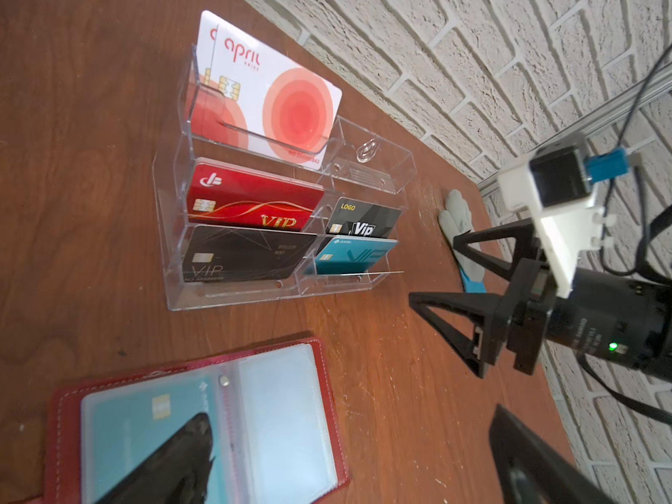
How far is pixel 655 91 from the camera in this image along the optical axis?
541 mm

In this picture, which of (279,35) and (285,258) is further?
(279,35)

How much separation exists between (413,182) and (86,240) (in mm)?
448

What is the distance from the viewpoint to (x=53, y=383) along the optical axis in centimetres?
14.6

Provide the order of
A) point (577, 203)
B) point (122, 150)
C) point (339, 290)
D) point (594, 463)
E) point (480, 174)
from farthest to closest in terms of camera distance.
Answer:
1. point (480, 174)
2. point (594, 463)
3. point (339, 290)
4. point (122, 150)
5. point (577, 203)

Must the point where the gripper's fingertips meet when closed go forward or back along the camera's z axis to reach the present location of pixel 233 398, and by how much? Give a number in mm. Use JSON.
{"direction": "forward", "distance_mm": 89}

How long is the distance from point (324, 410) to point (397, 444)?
94 mm

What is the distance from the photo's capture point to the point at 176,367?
17.6 centimetres

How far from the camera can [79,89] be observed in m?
0.211

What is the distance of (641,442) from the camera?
46.8cm

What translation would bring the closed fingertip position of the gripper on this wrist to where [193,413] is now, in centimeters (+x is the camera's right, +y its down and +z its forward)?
(-8.7, 3.3, 7.4)

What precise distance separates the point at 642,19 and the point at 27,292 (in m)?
0.833

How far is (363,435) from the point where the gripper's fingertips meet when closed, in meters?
0.174

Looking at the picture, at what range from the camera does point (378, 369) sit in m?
0.277

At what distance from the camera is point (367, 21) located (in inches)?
16.94

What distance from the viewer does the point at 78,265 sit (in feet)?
0.559

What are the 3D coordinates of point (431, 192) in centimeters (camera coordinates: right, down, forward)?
(18.7, -10.7, 54.1)

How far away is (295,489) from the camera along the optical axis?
0.595ft

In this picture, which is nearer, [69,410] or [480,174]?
[69,410]

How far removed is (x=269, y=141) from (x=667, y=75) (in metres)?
0.818

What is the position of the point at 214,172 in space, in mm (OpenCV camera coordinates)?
(-65, -40, 158)

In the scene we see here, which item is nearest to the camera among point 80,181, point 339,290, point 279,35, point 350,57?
point 80,181

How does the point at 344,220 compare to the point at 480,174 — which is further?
the point at 480,174

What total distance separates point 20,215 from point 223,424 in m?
0.156

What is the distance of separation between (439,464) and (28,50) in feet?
1.494

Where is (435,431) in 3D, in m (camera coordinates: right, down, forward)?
(0.109, 0.183, 0.293)

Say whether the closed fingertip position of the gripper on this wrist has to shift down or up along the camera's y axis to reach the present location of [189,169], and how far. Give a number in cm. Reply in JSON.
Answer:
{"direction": "up", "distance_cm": 9.5}
